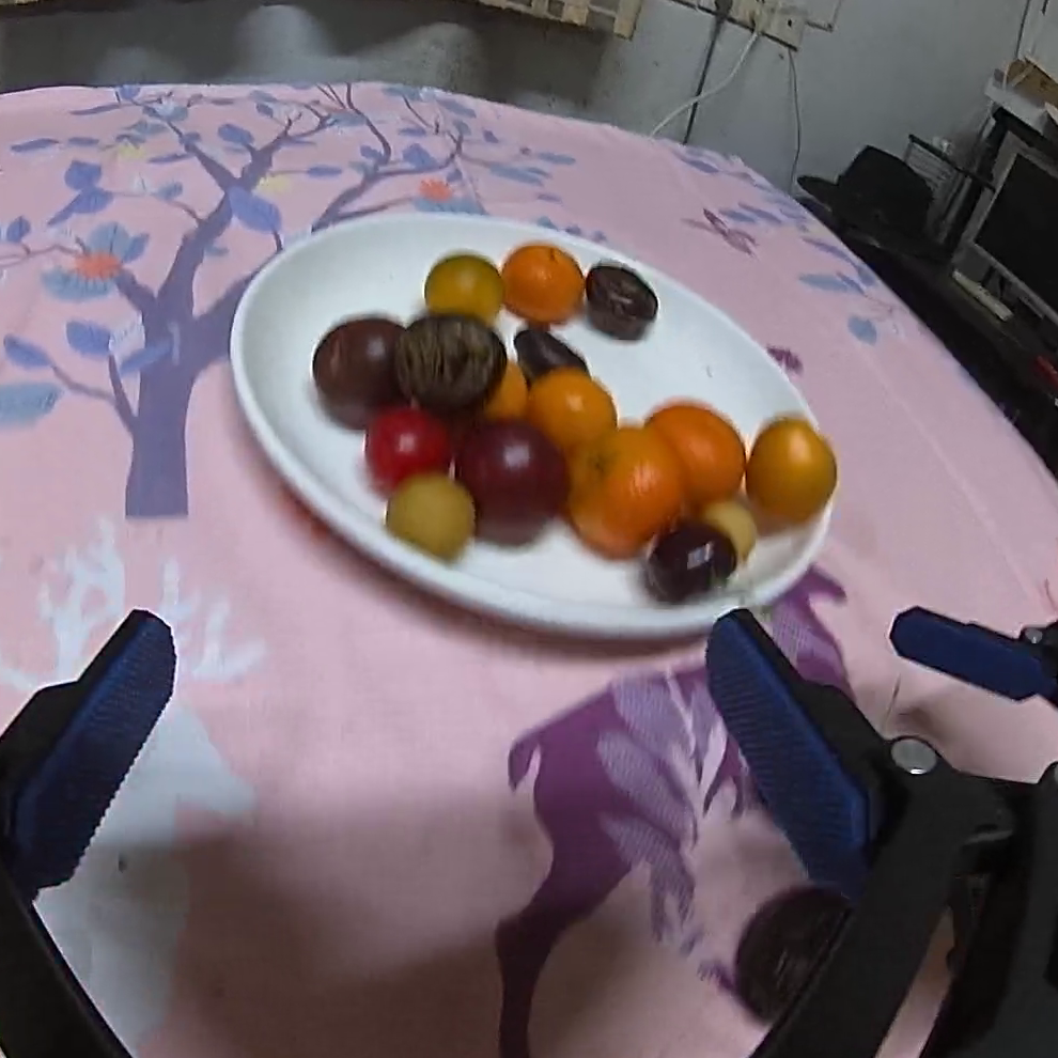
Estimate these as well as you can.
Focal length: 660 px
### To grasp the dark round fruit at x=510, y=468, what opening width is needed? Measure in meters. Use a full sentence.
A grasp on the dark round fruit at x=510, y=468 requires a jaw opening of about 0.032 meters.

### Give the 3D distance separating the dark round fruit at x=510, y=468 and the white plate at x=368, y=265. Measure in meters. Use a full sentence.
In the real scene, the dark round fruit at x=510, y=468 and the white plate at x=368, y=265 are separated by 0.156 meters, point to point.

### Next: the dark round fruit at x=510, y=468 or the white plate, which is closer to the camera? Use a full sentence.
In the depth comparison of the dark round fruit at x=510, y=468 and the white plate, the closer one is the dark round fruit.

